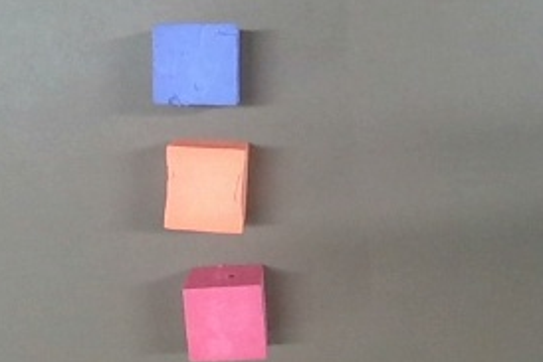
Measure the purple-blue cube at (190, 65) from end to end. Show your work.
True size: about 6.2 cm
Opposite edges: (153, 65), (238, 65)
Size in the image = 238 - 153 = 85 px
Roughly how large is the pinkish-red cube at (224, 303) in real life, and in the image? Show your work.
True size: about 7.5 cm
Opposite edges: (222, 265), (227, 360)
Size in the image = sqrt((227 - 222)^2 + (360 - 265)^2) = 95 px
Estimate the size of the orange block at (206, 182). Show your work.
True size: about 6.6 cm
Opposite edges: (205, 230), (208, 141)
Size in the image = sqrt((208 - 205)^2 + (230 - 141)^2) = 89 px
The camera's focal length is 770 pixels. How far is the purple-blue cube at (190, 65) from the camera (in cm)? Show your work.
Depth = focal length * true size / size in the image = 770 * 6.2 / 85 = 56.2 cm
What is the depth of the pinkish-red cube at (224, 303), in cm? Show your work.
Depth = focal length * true size / size in the image = 770 * 7.5 / 95 = 60.8 cm
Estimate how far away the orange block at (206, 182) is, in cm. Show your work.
Depth = focal length * true size / size in the image = 770 * 6.6 / 89 = 57.1 cm
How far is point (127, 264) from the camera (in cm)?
64.1
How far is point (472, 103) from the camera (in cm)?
61.1
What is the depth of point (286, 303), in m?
0.638
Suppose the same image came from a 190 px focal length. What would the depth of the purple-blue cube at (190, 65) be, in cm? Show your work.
Depth = focal length * true size / size in the image = 190 * 6.2 / 85 = 13.9 cm
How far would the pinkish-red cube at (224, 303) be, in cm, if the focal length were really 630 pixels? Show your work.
Depth = focal length * true size / size in the image = 630 * 7.5 / 95 = 49.7 cm
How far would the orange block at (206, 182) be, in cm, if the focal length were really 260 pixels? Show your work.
Depth = focal length * true size / size in the image = 260 * 6.6 / 89 = 19.3 cm
